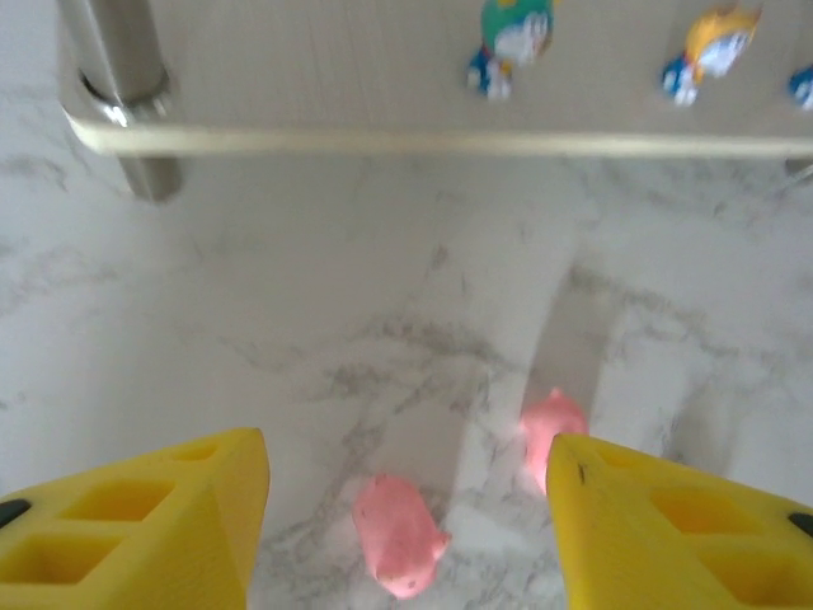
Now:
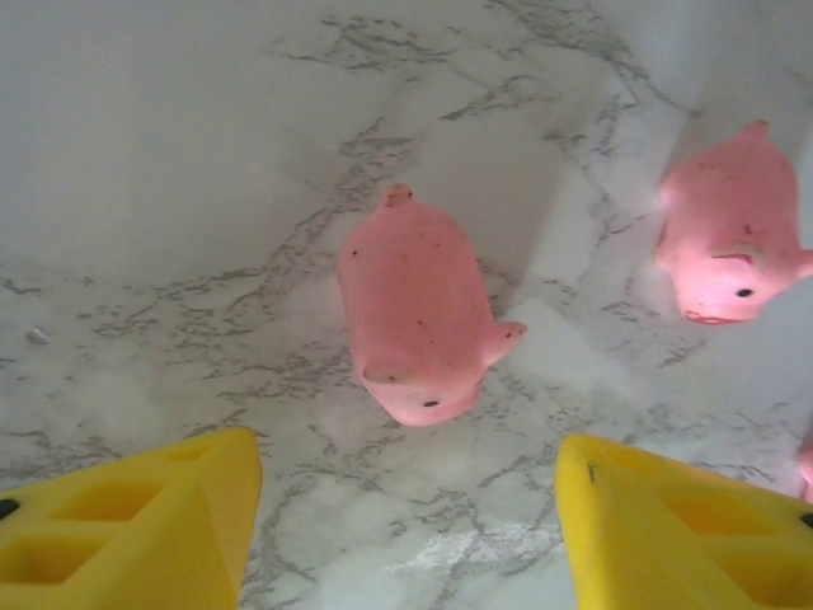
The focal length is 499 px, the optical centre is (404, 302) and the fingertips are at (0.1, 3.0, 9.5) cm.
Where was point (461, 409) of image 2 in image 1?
[428, 583]
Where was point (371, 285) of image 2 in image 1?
[373, 528]
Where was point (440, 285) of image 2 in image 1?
[407, 521]
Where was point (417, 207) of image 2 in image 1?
[389, 482]
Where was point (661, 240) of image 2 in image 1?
[525, 453]
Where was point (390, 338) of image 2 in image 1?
[386, 554]
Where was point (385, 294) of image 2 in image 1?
[380, 531]
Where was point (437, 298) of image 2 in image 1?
[406, 528]
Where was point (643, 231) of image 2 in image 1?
[515, 449]
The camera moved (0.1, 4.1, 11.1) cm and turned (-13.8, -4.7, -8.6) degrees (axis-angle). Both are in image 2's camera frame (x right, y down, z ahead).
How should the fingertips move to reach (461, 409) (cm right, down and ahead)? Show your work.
In image 1: (428, 583)
Lens distortion: small, but the point shifts too little to triangulate reliably
Depth ≈ 10.5 cm
Right of the camera = (x − centre x) × depth / focal length = (461 − 404) × 10.5 / 499 = 1.2 cm
Down from the camera = (y − centre y) × depth / focal length = (409 − 302) × 10.5 / 499 = 2.3 cm
Offset = (right, down, depth) − fingertips = (1.2, 2.3, 10.5) − (0.1, 3.0, 9.5) = (1.1, -0.7, 1.0) cm
Between the fingers? maybe
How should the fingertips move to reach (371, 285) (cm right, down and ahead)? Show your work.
In image 1: (373, 528)
Lens distortion: small
With the camera's turn undone = (373, 528) rotated by (13.8, 4.7, 8.6) degrees = (392, 391)
Disparity in y = 391 − 285 = 106 px
Pixels from centre = 391 − 302 = 89 px
Depth = (focal length × move down − pixels from centre × move ahead) / disparity = (499 × 4.1 − 89 × 11.1) / 106 = (2045.9 − 987.9) / 106 = 1058 / 106 = 10.0 cm
Right of the camera = (x − centre x) × depth / focal length = (371 − 404) × 10.0 / 499 = -0.7 cm
Down from the camera = (y − centre y) × depth / focal length = (285 − 302) × 10.0 / 499 = -0.3 cm
Offset = (right, down, depth) − fingertips = (-0.7, -0.3, 10.0) − (0.1, 3.0, 9.5) = (-0.8, -3.3, 0.5) cm
Between the fingers? no
